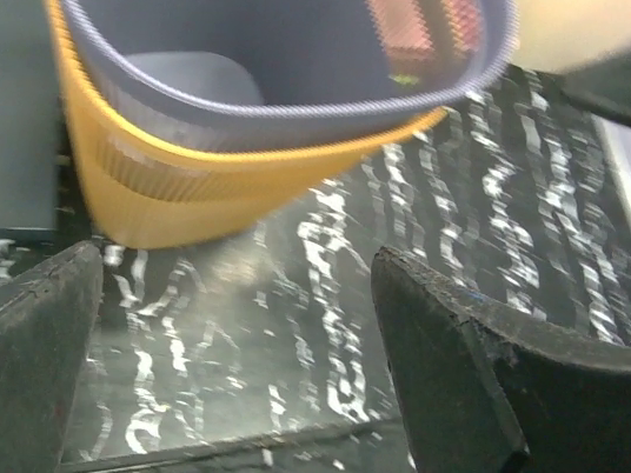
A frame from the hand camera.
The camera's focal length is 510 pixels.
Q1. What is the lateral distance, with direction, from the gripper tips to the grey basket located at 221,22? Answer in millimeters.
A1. Estimate: 18 millimeters left.

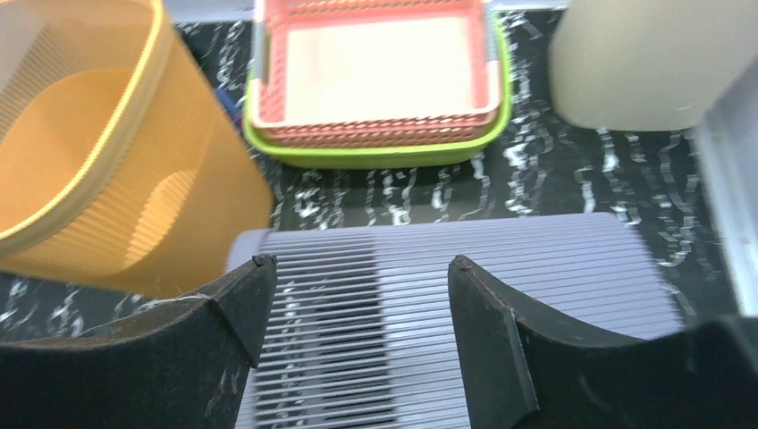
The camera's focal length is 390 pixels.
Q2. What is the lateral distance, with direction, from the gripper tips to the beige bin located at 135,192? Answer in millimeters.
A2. Estimate: 171 millimeters left.

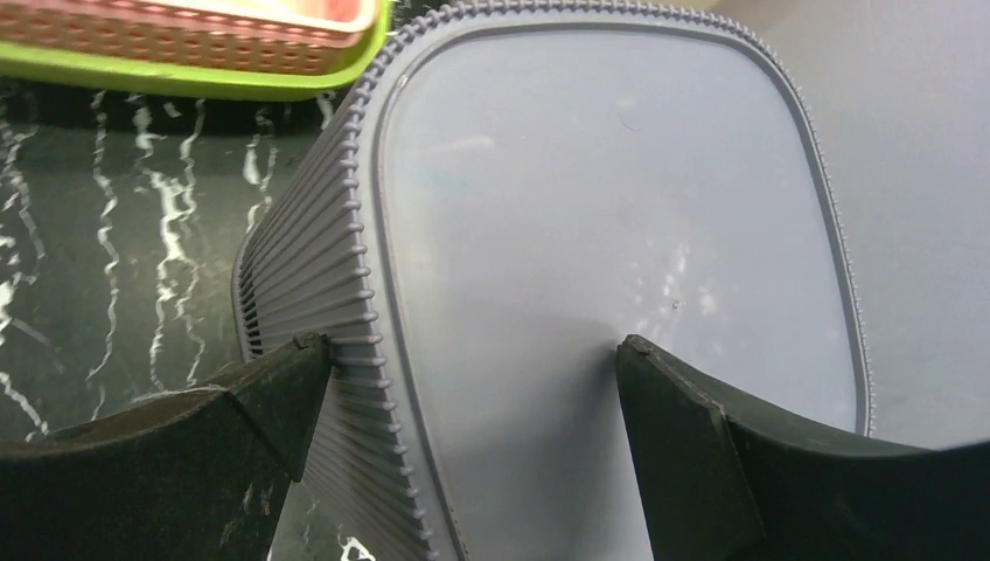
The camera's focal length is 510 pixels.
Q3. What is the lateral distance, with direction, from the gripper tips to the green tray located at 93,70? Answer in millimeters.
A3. Estimate: 215 millimeters left.

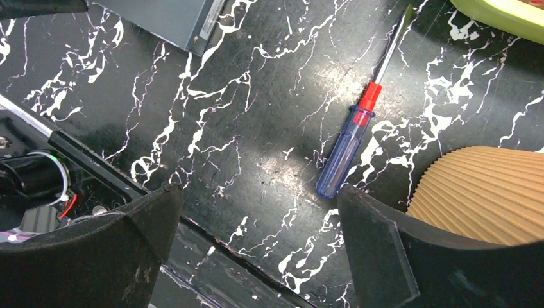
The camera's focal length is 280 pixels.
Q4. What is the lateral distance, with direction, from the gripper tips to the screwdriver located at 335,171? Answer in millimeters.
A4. Estimate: 70 millimeters right.

